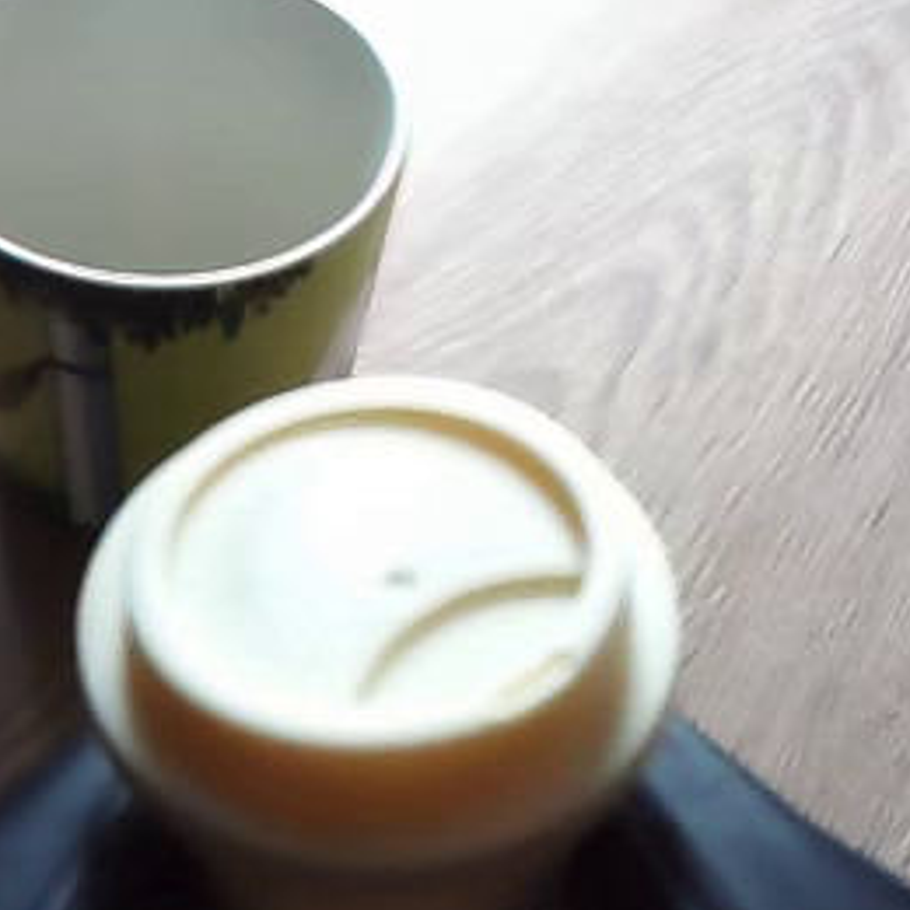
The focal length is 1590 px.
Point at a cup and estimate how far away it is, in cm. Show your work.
Pixel: (383, 631)
Endpoints: (179, 831), (655, 543)
Span in the image = sqrt((655 - 179)^2 + (831 - 543)^2) = 556 px
True span ≈ 3.3 cm
Distance from the camera = focal length * true span / span in the image = 1590 * 3.3 / 556 = 9.4 cm
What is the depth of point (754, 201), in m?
0.37
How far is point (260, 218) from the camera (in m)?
0.31
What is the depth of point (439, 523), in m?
0.10
